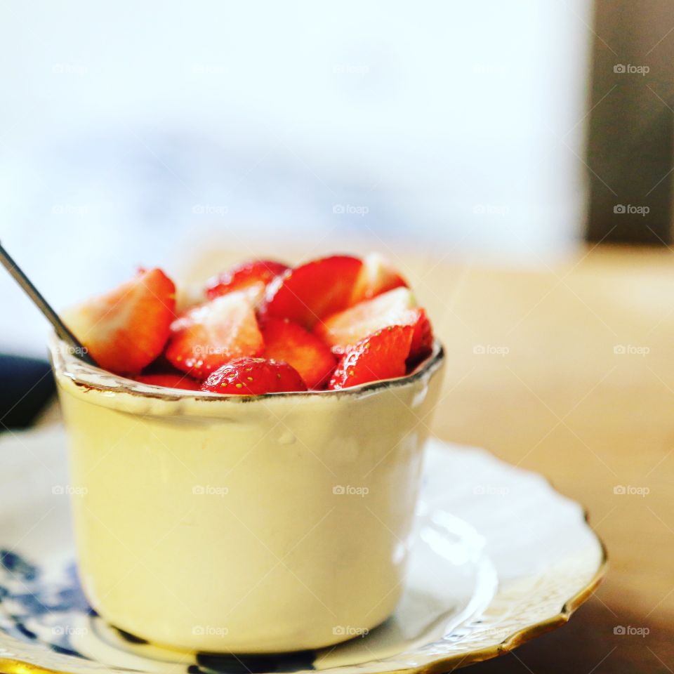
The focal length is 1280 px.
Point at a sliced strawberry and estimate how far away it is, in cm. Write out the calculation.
Pixel: (126, 322)
Edge pixels: (88, 350), (174, 287)
Size in pixels = sqrt((174 - 88)^2 + (350 - 287)^2) = 107 px
Actual size: about 2.4 cm
Distance = focal length * actual size / size in pixels = 1280 * 2.4 / 107 = 28.7 cm
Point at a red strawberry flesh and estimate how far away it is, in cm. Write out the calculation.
Pixel: (312, 290)
Edge pixels: (263, 312), (361, 266)
Size in pixels = sqrt((361 - 263)^2 + (312 - 266)^2) = 108 px
Actual size: about 2.6 cm
Distance = focal length * actual size / size in pixels = 1280 * 2.6 / 108 = 30.8 cm
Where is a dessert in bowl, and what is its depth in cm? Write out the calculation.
Pixel: (248, 453)
Edge pixels: (158, 641), (343, 256)
Size in pixels = sqrt((343 - 158)^2 + (641 - 256)^2) = 427 px
Actual size: about 9.3 cm
Distance = focal length * actual size / size in pixels = 1280 * 9.3 / 427 = 27.9 cm
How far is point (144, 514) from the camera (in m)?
0.275
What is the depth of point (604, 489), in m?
0.344
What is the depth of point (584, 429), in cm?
37.6
